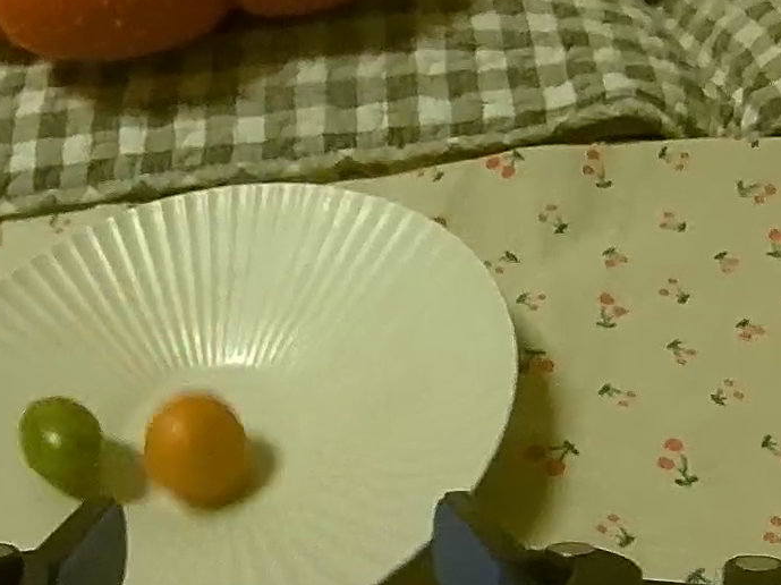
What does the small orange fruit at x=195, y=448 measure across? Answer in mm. 34 millimeters
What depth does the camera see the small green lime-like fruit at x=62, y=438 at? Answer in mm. 257 millimeters
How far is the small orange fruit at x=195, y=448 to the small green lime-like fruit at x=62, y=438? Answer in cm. 4.2 centimeters
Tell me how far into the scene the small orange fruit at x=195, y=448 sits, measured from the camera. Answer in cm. 26.1 centimeters
